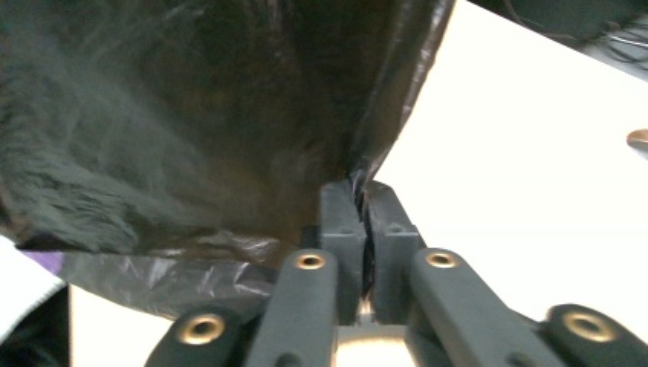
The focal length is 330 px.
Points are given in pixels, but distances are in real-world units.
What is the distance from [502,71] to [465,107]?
88 mm

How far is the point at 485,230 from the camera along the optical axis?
0.885ft

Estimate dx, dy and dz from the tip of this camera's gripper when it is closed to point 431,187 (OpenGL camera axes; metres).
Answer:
(0.090, 0.003, -0.190)

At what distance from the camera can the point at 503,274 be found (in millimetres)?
246

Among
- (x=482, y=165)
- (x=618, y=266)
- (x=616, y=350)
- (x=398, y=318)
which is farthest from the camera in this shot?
(x=482, y=165)

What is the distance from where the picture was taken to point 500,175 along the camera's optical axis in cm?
30.3

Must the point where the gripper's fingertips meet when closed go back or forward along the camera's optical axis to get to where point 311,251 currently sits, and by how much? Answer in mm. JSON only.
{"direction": "back", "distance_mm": 41}

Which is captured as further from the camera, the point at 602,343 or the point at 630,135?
the point at 630,135

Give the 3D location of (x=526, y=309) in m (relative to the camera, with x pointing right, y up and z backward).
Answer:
(0.141, -0.087, -0.228)

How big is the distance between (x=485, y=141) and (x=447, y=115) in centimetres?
5.1

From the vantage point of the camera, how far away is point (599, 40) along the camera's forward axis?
1515 millimetres

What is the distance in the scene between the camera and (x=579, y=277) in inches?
9.39

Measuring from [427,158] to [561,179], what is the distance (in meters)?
0.117

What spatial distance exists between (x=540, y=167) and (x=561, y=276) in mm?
107

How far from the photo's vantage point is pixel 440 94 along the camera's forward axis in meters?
0.384

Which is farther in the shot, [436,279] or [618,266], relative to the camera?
[618,266]

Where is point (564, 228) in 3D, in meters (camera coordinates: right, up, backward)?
(0.193, -0.036, -0.263)

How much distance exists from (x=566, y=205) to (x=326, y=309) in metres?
0.300

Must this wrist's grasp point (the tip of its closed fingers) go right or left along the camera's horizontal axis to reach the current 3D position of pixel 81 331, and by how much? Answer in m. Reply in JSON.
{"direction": "left", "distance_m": 0.191}

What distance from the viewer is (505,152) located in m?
0.320

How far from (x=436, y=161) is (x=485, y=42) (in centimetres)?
23.6

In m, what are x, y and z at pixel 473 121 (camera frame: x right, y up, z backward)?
(0.158, 0.065, -0.350)

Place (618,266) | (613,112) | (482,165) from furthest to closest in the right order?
(613,112) → (482,165) → (618,266)

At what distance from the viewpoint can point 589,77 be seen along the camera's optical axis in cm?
37.8

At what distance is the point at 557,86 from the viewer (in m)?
0.373

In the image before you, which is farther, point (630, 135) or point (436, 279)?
point (630, 135)

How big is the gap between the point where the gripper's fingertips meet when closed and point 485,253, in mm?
192
